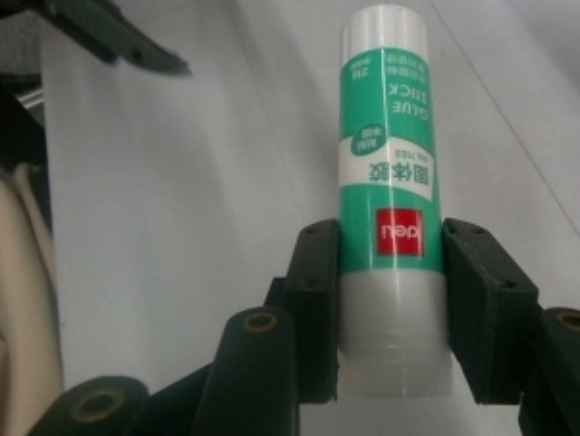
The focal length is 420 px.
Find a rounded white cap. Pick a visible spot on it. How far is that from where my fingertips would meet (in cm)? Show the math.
Where the fingertips would meet: pixel (386, 255), depth ≈ 11.2 cm
Rounded white cap: pixel (384, 26), depth ≈ 9.4 cm
Forward = object depth − fingertip depth = 9.4 − 11.2 = -1.8 cm
Right of the fingertips ≈ -0.2 cm
Down from the fingertips ≈ -5.2 cm
Total distance = √(forward² + right² + down²) = √((-1.8)² + (-0.2)² + (-5.2)²) = 5.5 cm
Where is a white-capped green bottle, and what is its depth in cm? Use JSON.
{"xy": [395, 355], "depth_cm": 7.9}
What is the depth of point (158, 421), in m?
0.06
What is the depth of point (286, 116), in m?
0.19
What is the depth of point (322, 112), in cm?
18.5
